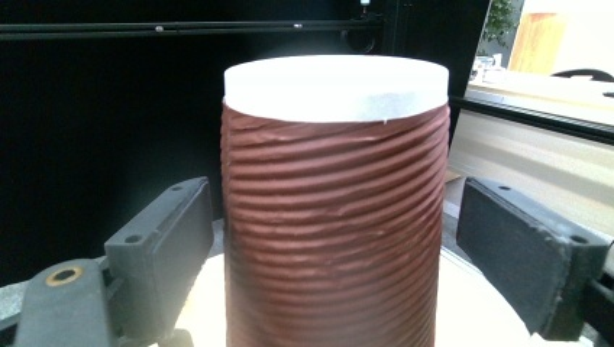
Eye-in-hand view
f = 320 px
**Question:** Which one is deeper in the image, point (306, 36) or point (32, 149)?
**Answer:** Point (306, 36) is the farther one.

**Question:** Which one is deeper in the image, point (478, 313) or point (314, 36)?
**Answer:** Point (314, 36) is the farther one.

**Question:** Which one is deeper in the image, point (306, 33) or point (516, 330)?
**Answer:** Point (306, 33) is the farther one.

**Question:** Point (90, 171): less than 80 cm from camera? (Y/N)
**Answer:** N.

**Question:** How far off is point (90, 171) from point (516, 330), in cm?
**Answer:** roughly 125.0 cm

**Question:** How long would a straight line from point (306, 33) to point (306, 36) be, in cm?
**Answer:** It comes to 1.1 cm.

**Question:** How far off is point (314, 36) from point (32, 149), in cm?
**Answer:** Roughly 107.3 cm.

